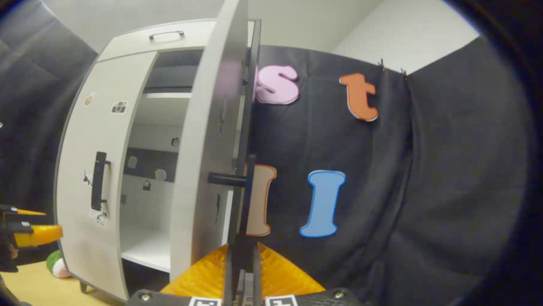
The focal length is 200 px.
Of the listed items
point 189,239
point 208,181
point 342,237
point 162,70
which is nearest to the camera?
point 189,239

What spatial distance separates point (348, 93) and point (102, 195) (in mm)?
945

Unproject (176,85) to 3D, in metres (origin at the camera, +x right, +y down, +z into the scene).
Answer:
(-0.347, -0.298, 0.627)

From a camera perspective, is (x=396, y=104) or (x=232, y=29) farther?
(x=396, y=104)

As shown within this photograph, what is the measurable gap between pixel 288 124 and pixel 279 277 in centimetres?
69.4

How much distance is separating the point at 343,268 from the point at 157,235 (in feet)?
2.55

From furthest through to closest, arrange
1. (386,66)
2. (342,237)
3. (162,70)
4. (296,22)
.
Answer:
(296,22)
(386,66)
(342,237)
(162,70)

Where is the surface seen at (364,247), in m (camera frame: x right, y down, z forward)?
(0.409, 0.429, 0.651)

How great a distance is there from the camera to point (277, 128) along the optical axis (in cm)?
74.2

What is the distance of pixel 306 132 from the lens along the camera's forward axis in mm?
738

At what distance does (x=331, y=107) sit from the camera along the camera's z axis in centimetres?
75.6

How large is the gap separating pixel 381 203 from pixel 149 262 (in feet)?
2.67

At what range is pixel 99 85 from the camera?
1.170 feet

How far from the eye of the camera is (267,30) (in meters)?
1.53

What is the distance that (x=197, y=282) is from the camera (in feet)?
0.25

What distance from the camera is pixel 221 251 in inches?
4.71

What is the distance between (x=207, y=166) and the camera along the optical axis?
12.6cm

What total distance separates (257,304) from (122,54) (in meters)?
0.69

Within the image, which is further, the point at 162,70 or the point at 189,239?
the point at 162,70

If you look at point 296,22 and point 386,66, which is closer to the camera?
point 386,66

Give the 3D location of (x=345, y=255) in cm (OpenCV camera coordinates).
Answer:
(32.5, 46.3, 65.3)

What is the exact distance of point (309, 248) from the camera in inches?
26.31

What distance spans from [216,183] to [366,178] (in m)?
0.71
